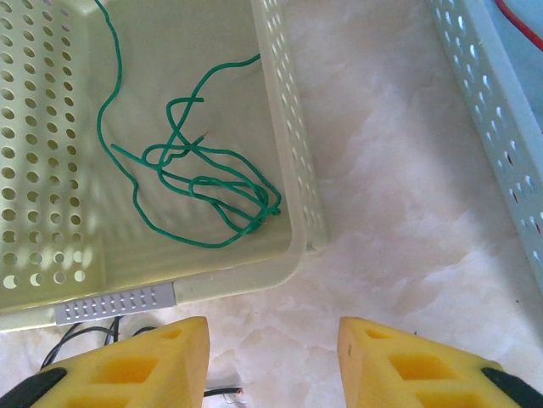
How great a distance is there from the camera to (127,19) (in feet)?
0.98

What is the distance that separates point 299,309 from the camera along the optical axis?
20.9 centimetres

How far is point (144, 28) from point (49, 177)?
0.15 m

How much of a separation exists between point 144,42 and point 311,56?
155 millimetres

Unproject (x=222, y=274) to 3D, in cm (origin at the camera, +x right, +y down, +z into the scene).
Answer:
(-2.1, 2.8, 14.0)

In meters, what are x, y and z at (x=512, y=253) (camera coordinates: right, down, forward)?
(0.124, 0.024, 0.170)

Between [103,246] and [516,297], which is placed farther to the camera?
[103,246]

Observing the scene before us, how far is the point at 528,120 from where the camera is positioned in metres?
0.11

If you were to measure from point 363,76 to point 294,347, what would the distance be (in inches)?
6.95

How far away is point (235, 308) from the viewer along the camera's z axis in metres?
0.23

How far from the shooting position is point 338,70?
0.22m

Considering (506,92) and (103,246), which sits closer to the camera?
(506,92)

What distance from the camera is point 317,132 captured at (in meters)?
0.22

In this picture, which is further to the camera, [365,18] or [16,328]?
[365,18]

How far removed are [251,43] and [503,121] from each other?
180 millimetres

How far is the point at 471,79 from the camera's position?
0.513ft

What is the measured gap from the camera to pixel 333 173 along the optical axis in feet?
0.70
